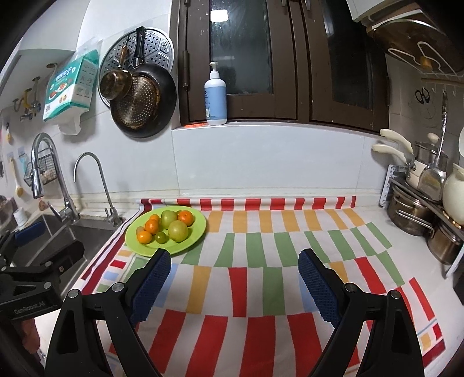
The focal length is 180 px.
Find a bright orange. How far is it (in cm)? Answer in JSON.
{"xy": [152, 225], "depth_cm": 41.5}
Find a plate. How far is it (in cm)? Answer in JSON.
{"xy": [197, 229], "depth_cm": 43.2}
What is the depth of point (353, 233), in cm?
39.8
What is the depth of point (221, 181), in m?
0.528
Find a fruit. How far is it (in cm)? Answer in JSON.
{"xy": [177, 230], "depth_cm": 38.6}
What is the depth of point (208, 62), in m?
0.425
